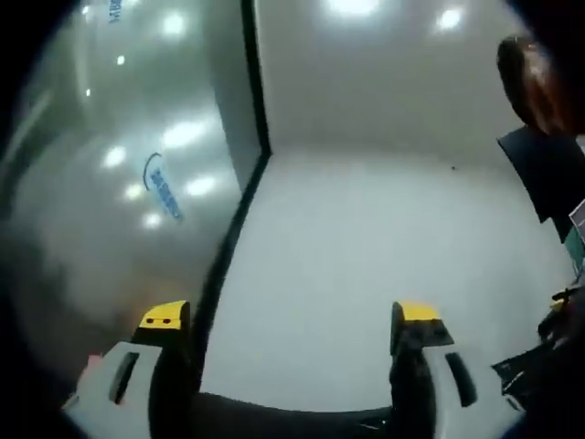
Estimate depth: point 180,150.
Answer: approx. 52 cm
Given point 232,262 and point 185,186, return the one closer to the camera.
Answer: point 185,186
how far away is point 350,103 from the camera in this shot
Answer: approx. 111 cm
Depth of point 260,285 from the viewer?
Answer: approx. 76 cm
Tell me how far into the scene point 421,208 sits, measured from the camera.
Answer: approx. 95 cm
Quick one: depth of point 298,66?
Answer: approx. 96 cm
